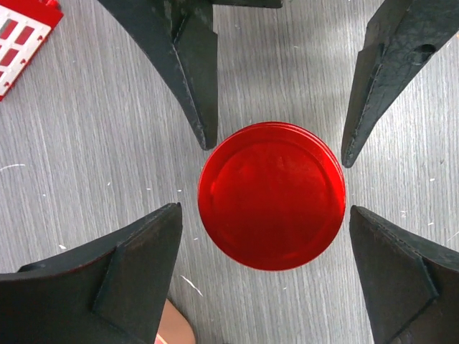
> Camera distance of the red round lid (centimetres)? Format: JSON
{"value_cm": 12.9}
> How far across, left or right, is the red round lid from the jaws (centimetres)? Format: JSON Use signs: + is right.
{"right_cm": 0.4}
